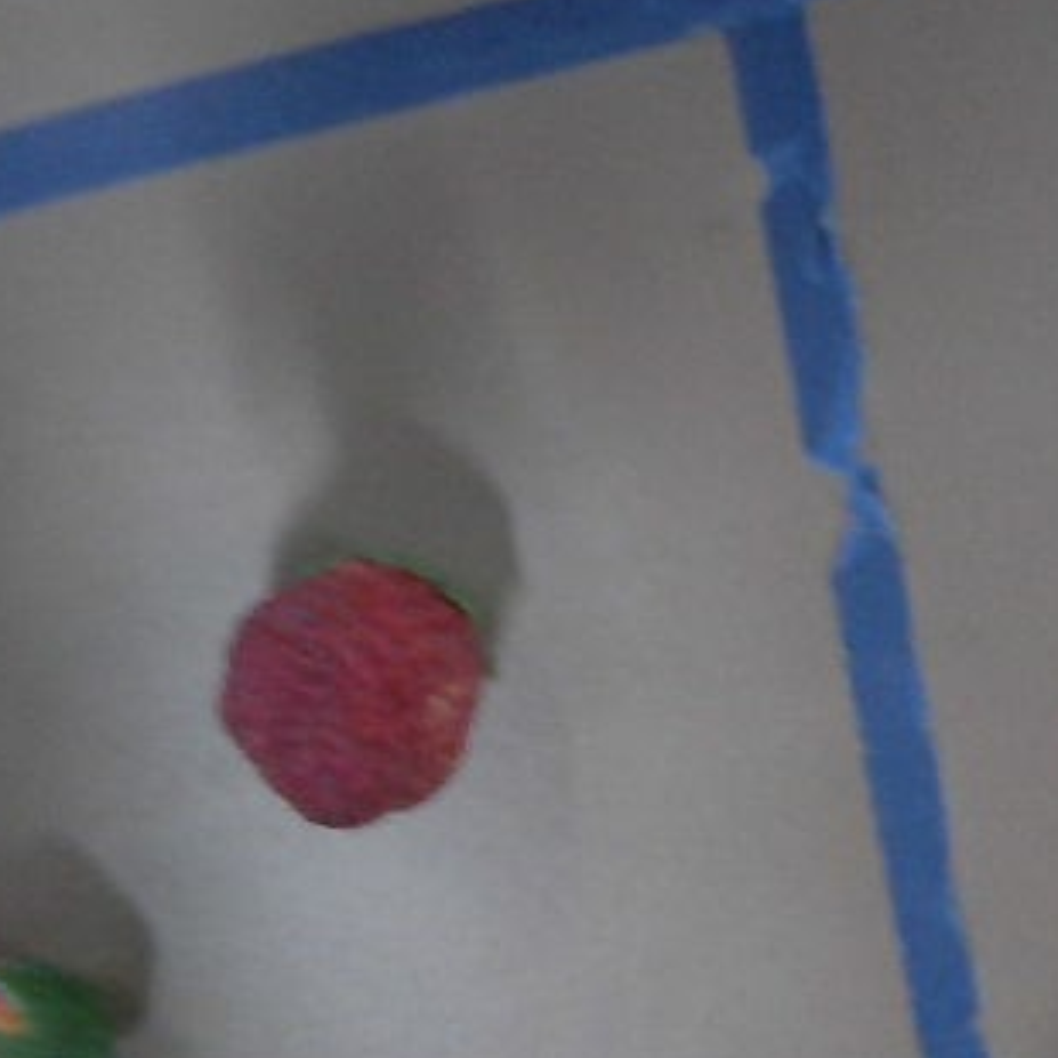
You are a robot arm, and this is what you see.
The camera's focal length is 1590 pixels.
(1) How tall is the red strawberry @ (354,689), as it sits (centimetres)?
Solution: 3.4 cm
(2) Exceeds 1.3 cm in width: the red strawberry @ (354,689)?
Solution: yes
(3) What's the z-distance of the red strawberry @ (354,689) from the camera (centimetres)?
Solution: 17.7 cm
